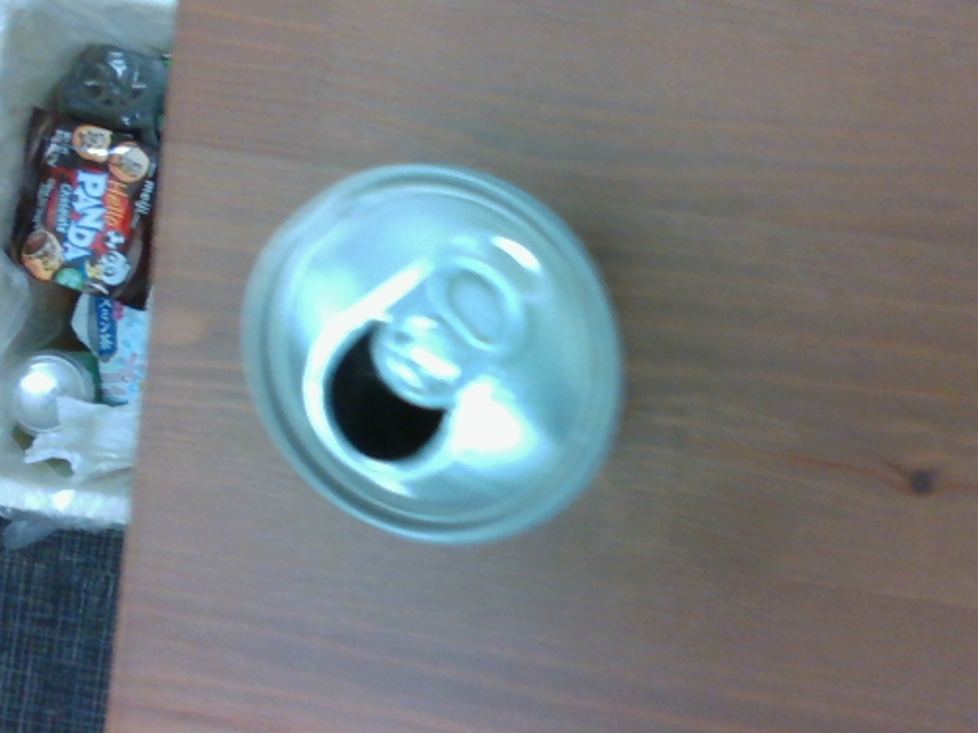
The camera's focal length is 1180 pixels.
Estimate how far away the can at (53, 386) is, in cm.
74.6
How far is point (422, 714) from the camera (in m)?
0.314
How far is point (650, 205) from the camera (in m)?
0.309
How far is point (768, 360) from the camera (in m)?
0.307
